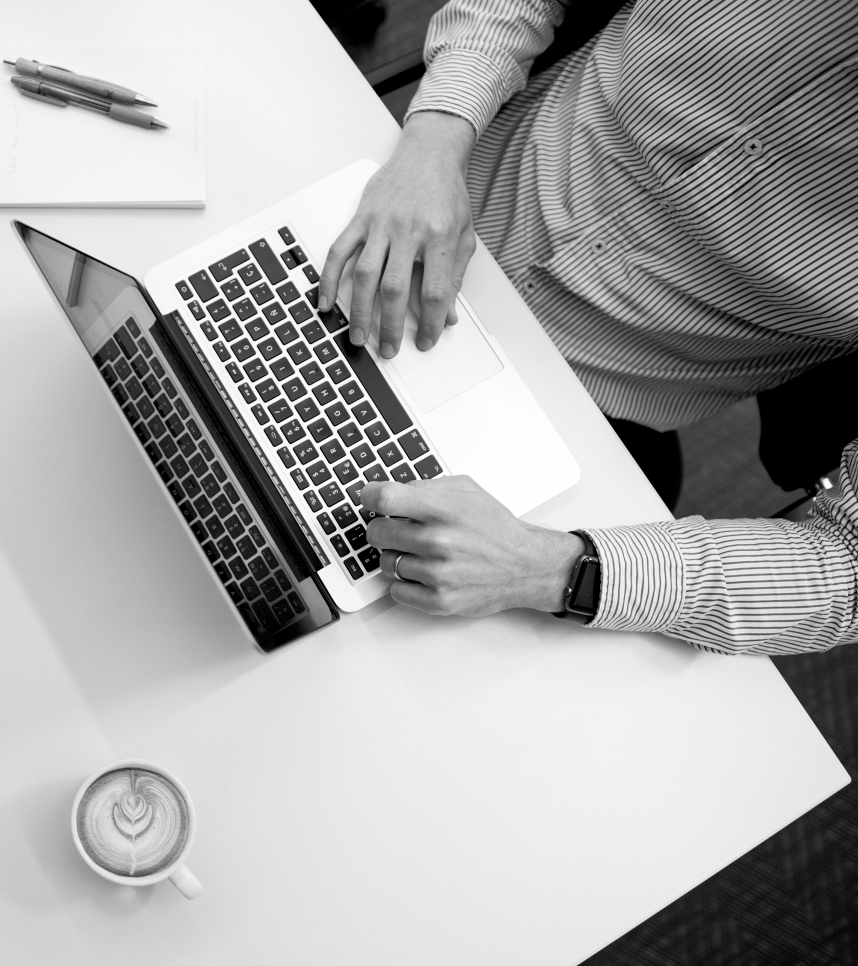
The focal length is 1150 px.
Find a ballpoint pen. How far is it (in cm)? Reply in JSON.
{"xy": [84, 102], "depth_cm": 94.5}
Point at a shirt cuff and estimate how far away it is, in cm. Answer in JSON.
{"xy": [463, 88], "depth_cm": 102.1}
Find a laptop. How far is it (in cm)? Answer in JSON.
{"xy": [295, 404], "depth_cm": 89.4}
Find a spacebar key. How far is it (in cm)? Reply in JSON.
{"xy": [375, 383], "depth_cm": 90.4}
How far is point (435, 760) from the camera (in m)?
0.885
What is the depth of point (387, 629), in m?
0.899
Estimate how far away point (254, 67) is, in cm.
98.9
